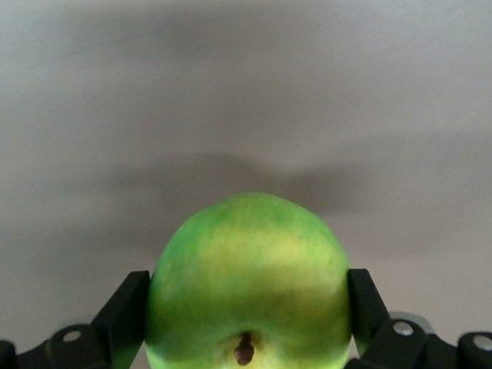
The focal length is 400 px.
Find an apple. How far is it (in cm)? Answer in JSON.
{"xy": [249, 300], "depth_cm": 12.7}
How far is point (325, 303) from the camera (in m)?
0.132
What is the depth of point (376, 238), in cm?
23.8
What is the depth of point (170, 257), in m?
0.139
